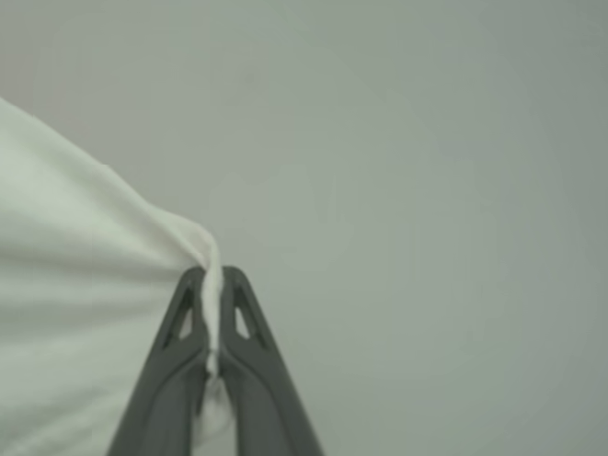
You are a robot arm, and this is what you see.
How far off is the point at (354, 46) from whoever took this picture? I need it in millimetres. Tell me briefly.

The point at (354, 46) sits 262 mm from the camera.

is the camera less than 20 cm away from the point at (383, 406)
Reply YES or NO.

NO.

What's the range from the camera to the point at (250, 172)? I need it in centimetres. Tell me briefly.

Seen from the camera, the point at (250, 172) lies at a depth of 26.4 cm.

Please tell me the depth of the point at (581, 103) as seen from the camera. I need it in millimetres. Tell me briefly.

The range from the camera to the point at (581, 103) is 305 mm.

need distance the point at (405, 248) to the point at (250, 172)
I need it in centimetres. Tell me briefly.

The estimated distance from the point at (250, 172) to the point at (405, 248) is 11.1 cm.

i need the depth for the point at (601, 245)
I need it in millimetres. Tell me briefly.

The point at (601, 245) is at a depth of 336 mm.

